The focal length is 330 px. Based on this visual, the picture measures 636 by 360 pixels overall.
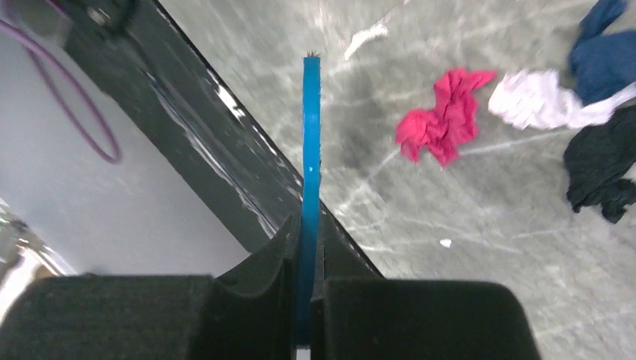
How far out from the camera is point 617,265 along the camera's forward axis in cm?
23.4

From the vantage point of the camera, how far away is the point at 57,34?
33.1 centimetres

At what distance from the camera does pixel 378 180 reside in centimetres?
27.5

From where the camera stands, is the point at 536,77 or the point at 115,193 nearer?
the point at 536,77

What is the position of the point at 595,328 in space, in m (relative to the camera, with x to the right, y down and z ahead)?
(0.220, 0.121, 0.261)

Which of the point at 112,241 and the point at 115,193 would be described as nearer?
the point at 115,193

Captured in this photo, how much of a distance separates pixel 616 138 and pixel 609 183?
2.7cm

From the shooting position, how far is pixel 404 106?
0.240 metres

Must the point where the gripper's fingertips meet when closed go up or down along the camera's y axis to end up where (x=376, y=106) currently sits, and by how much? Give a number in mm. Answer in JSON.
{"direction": "up", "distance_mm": 74}

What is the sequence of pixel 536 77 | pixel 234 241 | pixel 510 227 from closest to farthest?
pixel 536 77
pixel 510 227
pixel 234 241

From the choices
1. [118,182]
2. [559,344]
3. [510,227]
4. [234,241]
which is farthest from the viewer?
[118,182]

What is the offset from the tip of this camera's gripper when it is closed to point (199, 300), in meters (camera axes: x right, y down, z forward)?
(-0.007, -0.006, -0.115)

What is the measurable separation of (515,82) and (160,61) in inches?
11.60

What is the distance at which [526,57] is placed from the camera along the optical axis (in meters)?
0.201

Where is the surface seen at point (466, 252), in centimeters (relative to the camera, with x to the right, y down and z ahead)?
(12.1, 6.2, 27.4)

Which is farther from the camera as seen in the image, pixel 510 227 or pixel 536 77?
pixel 510 227

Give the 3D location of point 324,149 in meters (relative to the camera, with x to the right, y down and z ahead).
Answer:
(0.000, -0.025, 0.281)

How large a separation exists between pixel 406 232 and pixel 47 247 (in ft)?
2.012

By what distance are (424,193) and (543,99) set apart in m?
0.106

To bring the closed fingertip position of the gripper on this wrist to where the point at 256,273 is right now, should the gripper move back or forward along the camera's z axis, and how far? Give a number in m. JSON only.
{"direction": "back", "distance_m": 0.070}

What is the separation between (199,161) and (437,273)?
256mm

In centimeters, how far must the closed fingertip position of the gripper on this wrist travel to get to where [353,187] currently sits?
14.2

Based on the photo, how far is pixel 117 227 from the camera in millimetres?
447

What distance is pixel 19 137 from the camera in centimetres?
43.4

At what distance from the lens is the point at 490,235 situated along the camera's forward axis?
25.9 centimetres

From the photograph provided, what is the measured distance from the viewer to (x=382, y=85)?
9.44 inches

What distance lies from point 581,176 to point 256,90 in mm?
245
